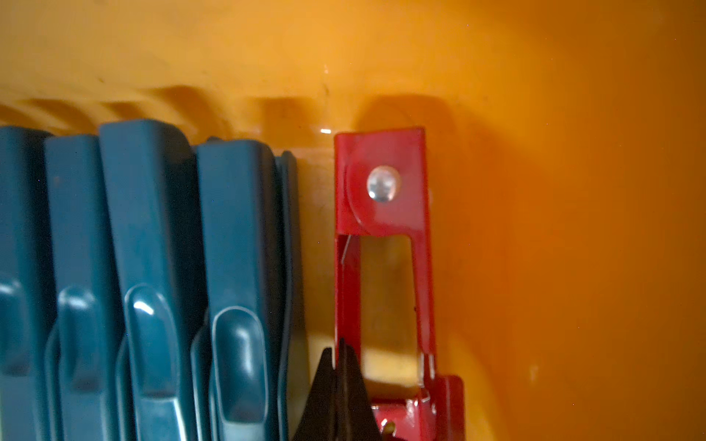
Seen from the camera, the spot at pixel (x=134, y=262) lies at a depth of 3.1 inches.
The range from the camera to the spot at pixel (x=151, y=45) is 3.8 inches.
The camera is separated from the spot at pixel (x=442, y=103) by 3.5 inches.
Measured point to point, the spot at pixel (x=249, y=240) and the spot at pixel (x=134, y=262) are 1.5 inches apart.
